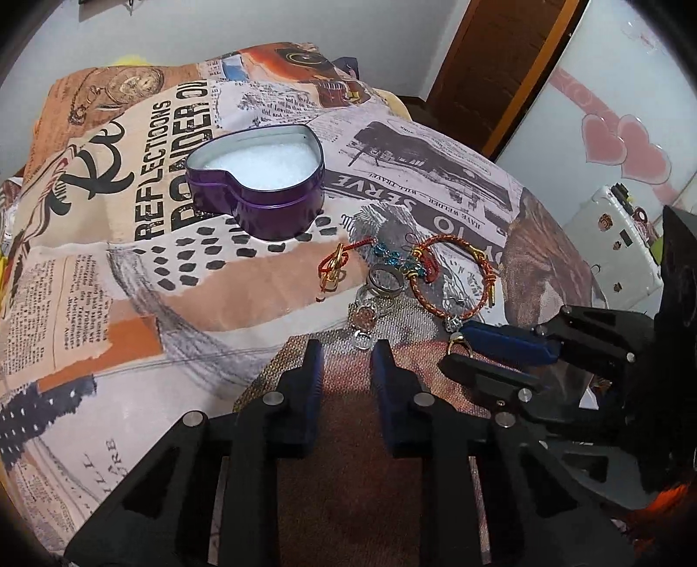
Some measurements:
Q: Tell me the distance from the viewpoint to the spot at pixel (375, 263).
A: about 159 millimetres
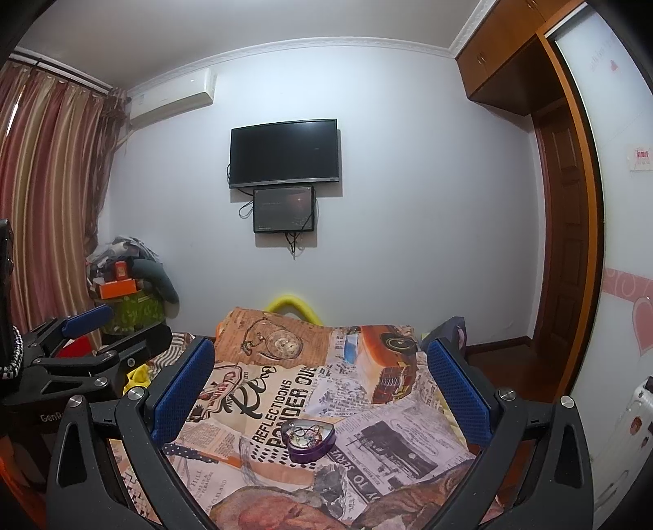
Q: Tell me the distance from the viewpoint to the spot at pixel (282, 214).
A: about 1559 millimetres
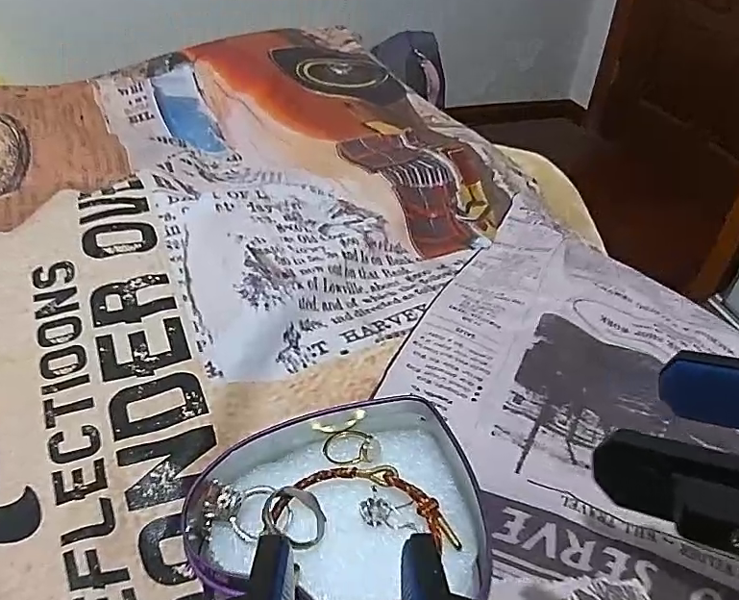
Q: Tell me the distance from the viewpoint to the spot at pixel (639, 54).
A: about 1801 millimetres
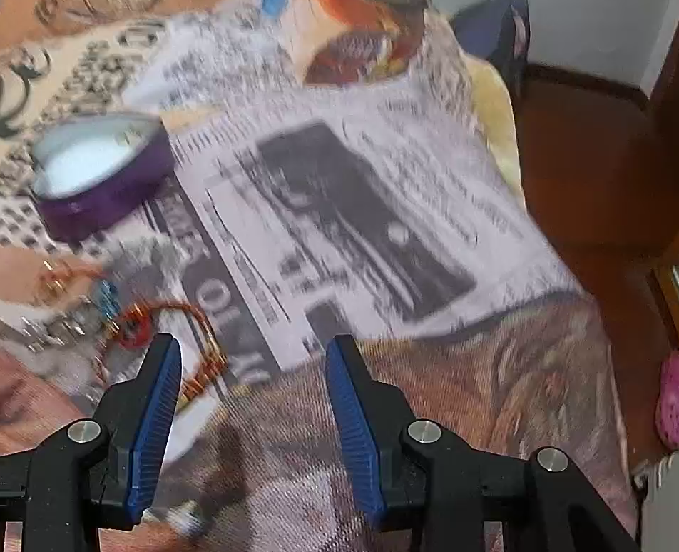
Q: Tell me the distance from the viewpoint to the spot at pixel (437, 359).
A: about 195 millimetres
